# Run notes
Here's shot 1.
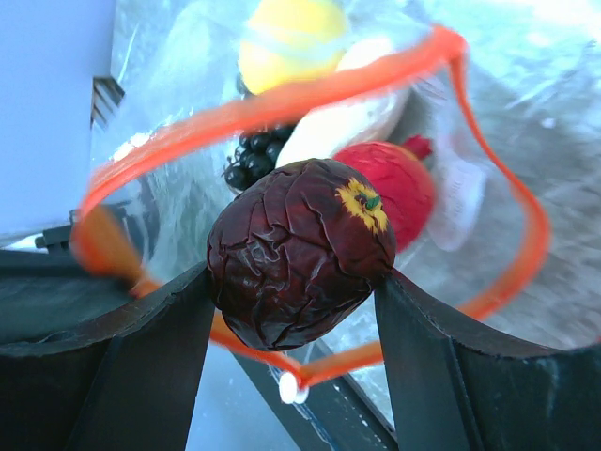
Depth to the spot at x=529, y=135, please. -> 202 mm.
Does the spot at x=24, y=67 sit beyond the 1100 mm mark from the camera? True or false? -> False.
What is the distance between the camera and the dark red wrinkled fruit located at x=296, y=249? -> 109 mm.
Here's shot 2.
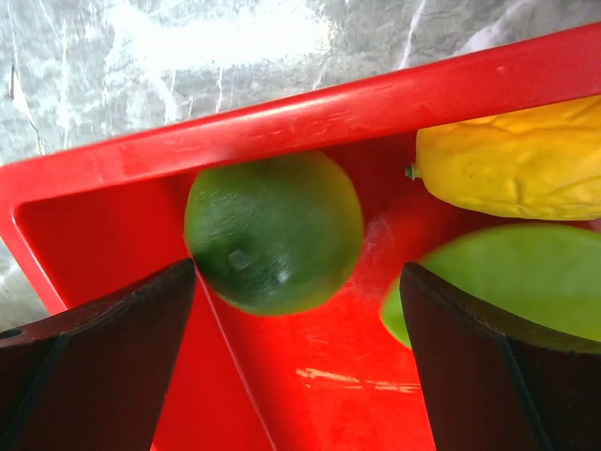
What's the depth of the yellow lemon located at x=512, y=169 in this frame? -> 113 mm.
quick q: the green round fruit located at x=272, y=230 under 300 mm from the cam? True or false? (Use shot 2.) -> True.
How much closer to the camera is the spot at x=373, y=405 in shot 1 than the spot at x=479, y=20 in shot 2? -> 67 mm.
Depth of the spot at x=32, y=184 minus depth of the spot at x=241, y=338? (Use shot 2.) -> -115 mm.
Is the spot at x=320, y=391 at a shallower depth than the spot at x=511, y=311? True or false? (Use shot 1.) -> False.
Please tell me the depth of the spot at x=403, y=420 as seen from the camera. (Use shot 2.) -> 236 mm.
